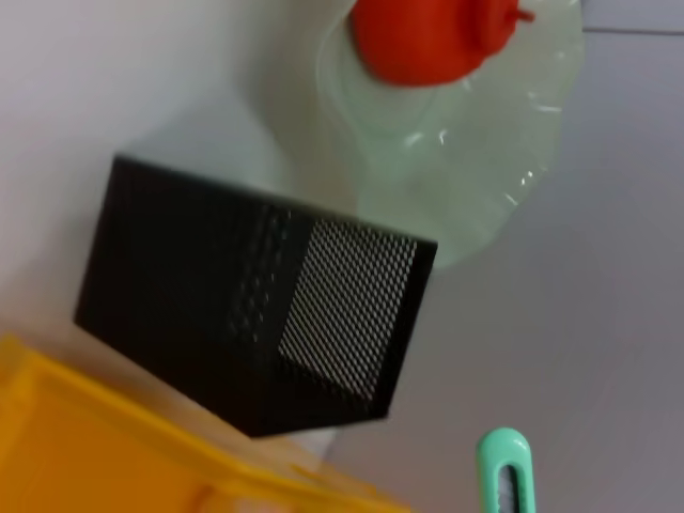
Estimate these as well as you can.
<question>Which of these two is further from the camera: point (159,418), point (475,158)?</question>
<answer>My answer is point (475,158).</answer>
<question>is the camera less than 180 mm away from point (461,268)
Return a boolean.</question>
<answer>False</answer>
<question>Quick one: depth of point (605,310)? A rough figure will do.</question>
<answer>Approximately 380 mm.</answer>
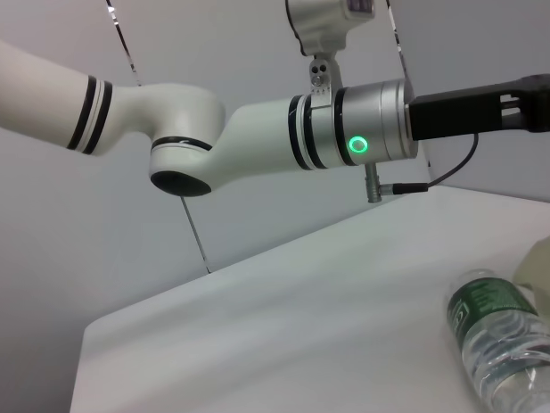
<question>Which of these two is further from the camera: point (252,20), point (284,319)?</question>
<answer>My answer is point (252,20).</answer>
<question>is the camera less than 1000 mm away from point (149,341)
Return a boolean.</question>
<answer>True</answer>
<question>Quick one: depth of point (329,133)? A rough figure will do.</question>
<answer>Approximately 399 mm.</answer>
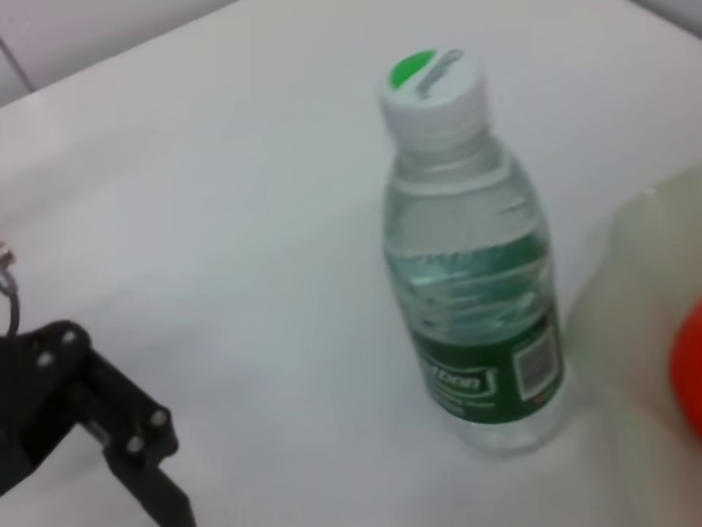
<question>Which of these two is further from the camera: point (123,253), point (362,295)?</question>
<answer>My answer is point (123,253).</answer>
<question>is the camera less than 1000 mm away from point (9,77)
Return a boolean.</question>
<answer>True</answer>
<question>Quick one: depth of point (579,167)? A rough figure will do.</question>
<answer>Approximately 446 mm.</answer>
